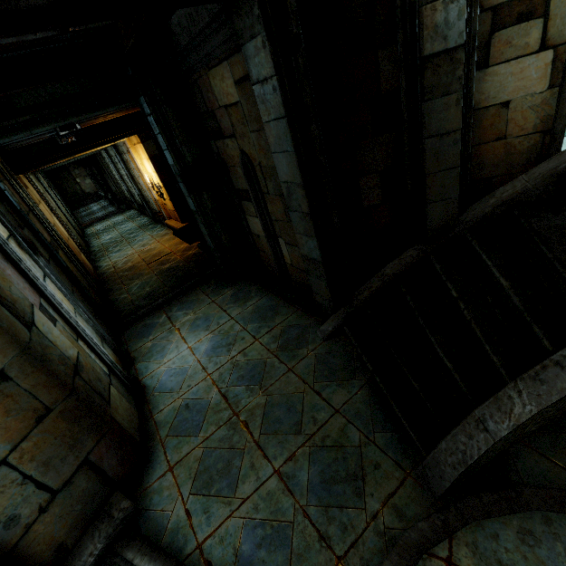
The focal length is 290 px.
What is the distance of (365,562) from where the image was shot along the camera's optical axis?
2336 mm

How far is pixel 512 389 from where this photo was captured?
2137 millimetres

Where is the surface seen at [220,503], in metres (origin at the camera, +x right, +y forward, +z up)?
(-0.65, 2.99, -2.28)

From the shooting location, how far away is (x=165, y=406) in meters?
4.27

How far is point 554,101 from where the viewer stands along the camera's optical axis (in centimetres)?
299

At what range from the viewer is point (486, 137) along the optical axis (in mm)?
3319

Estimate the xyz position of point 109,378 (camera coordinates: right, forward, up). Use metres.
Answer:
(-2.30, 3.82, -1.25)

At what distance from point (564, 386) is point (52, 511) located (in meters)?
4.26

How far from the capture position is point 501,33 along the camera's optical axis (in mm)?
2814

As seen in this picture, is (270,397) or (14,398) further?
(270,397)

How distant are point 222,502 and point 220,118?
198 inches

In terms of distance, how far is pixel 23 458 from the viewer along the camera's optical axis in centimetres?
249

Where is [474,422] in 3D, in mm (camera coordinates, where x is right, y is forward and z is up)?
(1539, 2326, -1118)

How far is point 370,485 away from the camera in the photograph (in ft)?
9.02

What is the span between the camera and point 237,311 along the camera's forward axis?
18.8 feet

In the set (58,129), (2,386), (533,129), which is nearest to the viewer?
(2,386)

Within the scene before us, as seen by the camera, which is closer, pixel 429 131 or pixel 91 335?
pixel 429 131

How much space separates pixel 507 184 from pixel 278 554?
14.7ft

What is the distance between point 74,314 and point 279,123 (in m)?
3.85

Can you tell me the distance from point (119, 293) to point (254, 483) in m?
6.96

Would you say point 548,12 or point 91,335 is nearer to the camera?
point 548,12

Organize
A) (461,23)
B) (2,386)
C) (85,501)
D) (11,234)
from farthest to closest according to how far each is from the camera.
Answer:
(11,234)
(85,501)
(461,23)
(2,386)

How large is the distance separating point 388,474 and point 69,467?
10.1ft
